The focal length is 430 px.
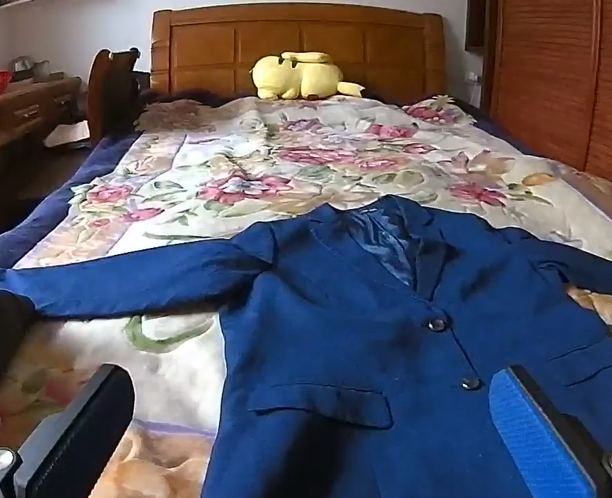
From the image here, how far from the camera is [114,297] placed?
19.86 inches

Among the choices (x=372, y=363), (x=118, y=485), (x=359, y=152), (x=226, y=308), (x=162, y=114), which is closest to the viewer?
(x=118, y=485)

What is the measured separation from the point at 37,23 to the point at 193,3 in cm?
85.2

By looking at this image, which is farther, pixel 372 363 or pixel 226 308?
pixel 226 308

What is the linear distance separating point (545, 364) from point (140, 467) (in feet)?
1.316

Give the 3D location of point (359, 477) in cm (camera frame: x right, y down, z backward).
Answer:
(3.9, 17.0, -28.5)

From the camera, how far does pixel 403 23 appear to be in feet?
5.985

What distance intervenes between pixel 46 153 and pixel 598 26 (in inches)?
78.56

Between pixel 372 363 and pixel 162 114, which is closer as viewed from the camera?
pixel 372 363

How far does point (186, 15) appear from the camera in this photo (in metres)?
1.734

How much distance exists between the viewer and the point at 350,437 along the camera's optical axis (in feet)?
1.065

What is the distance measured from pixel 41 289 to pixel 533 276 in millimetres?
693

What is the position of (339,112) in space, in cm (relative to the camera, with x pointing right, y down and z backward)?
(12.6, -51.9, -156.6)

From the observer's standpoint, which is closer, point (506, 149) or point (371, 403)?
point (371, 403)

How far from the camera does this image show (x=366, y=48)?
6.062ft

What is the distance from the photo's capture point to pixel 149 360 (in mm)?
422

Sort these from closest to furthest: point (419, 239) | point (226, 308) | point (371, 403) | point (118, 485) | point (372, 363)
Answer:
point (118, 485)
point (371, 403)
point (372, 363)
point (226, 308)
point (419, 239)

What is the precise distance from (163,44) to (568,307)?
1.932 m

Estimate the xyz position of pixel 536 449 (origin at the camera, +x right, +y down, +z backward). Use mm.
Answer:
(53, 47, -81)

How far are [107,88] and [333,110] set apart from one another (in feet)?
2.741

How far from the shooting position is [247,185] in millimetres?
923

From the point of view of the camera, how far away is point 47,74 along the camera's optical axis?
1.786m

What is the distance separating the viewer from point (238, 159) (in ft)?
3.676
